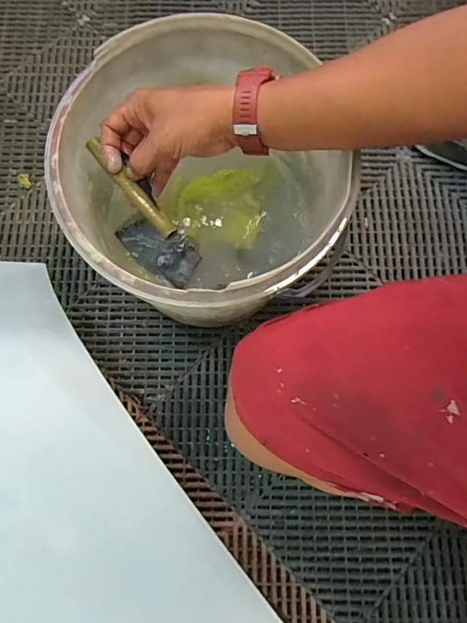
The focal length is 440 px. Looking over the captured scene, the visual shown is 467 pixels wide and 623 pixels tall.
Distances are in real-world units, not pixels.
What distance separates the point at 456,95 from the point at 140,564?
0.490 meters

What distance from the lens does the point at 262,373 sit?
0.368 metres

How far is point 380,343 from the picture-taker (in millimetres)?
357

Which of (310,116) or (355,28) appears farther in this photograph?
(355,28)

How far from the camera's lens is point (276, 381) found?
14.24 inches

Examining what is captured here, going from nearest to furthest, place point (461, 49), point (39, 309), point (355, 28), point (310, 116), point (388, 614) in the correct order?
point (461, 49)
point (310, 116)
point (39, 309)
point (388, 614)
point (355, 28)

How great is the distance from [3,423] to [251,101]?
1.258 feet

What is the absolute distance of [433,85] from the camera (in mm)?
320

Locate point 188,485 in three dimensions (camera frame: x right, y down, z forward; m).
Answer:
(-0.065, 0.248, 0.650)

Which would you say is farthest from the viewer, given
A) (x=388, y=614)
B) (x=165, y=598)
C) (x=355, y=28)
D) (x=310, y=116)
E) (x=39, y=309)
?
(x=355, y=28)

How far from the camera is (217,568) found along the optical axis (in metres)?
0.471

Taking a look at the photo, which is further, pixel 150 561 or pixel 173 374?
pixel 173 374

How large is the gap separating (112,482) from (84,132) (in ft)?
1.210

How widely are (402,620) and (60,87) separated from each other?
0.981 m

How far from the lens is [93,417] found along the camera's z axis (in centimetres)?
49.6

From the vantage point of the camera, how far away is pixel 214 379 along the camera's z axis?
0.680 meters

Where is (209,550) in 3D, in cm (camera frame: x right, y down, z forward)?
(-2.5, 24.8, 47.5)

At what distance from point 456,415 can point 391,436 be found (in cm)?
4.8

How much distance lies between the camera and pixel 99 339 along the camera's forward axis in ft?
2.246

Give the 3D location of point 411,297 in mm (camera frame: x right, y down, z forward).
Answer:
(156, -13, 392)

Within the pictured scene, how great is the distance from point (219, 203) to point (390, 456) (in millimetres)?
377

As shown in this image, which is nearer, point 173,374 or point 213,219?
point 213,219

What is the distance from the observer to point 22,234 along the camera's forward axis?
712 millimetres
